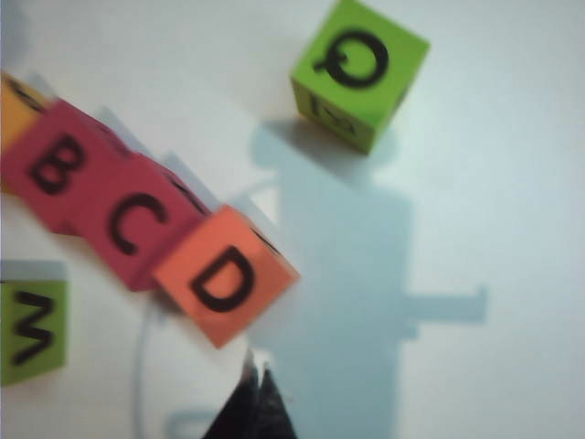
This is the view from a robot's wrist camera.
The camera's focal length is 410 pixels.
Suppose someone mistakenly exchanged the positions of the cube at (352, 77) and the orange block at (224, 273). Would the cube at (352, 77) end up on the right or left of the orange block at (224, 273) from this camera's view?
left
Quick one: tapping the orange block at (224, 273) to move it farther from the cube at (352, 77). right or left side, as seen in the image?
right
